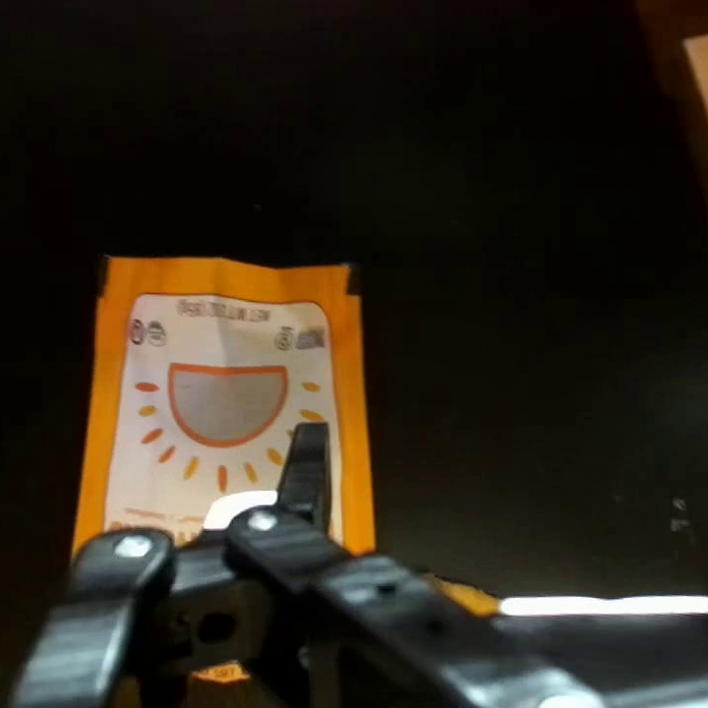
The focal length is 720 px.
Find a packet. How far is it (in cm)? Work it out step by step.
Position in the image: (220, 393)
Endpoints: (90, 402), (364, 406)
Apparent size = √((364 - 90)² + (406 - 402)²) = 274 px
True size ≈ 13.7 cm
Distance = focal length · true size / apparent size = 720 · 13.7 / 274 = 36.0 cm
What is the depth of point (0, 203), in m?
0.371
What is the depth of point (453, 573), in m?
0.366
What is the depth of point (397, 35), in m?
0.417
